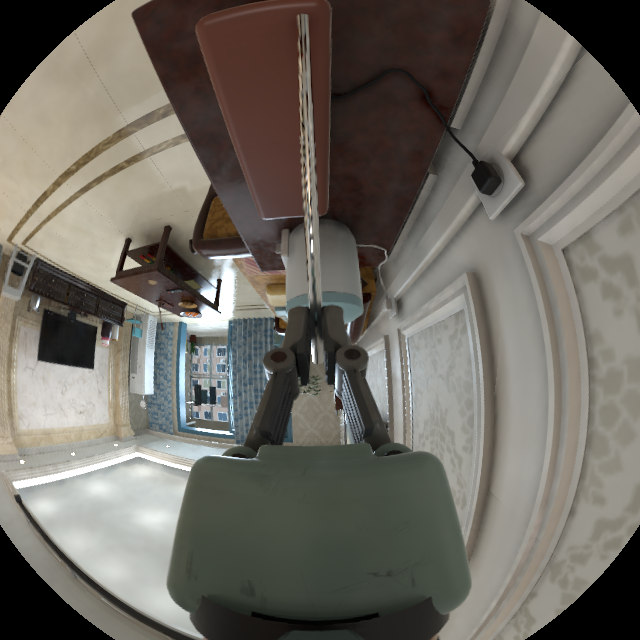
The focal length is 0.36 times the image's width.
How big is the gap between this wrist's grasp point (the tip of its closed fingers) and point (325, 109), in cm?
19.5

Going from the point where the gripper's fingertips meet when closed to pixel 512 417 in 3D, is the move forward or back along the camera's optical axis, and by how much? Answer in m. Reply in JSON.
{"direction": "forward", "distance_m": 0.088}

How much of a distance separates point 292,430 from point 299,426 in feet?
0.522

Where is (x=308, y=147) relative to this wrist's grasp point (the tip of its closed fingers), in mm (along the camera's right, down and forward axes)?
(-4, -100, -40)

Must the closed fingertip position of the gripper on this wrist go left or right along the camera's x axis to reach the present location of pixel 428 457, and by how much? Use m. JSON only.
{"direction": "right", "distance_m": 0.030}

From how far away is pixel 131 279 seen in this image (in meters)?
1.420

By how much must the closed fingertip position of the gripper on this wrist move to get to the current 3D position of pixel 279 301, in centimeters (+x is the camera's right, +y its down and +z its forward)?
(-34.7, -16.9, 181.2)

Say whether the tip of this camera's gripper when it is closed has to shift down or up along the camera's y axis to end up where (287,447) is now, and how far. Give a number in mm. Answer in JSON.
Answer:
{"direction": "down", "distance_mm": 27}

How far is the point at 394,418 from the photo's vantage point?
806mm

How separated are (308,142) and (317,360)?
134 millimetres

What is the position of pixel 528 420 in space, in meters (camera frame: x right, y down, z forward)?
(0.275, 0.132, 0.191)

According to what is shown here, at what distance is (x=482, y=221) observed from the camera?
28.1 centimetres

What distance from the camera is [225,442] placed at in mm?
3899

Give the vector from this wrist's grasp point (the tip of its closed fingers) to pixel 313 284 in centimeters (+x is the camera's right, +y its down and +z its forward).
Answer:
(-0.2, -2.9, -0.6)

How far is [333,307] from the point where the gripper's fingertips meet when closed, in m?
0.019

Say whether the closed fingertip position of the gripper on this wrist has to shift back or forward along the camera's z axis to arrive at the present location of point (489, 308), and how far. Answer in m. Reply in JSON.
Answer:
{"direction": "forward", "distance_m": 0.158}

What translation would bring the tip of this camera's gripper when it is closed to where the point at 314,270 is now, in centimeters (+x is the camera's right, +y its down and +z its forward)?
(-0.1, -3.7, -0.9)

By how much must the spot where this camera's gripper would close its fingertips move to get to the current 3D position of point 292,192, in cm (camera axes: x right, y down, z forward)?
(-3.1, -16.4, 11.2)

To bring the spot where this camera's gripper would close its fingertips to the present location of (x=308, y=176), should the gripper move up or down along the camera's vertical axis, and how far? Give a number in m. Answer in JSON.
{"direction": "up", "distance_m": 0.084}
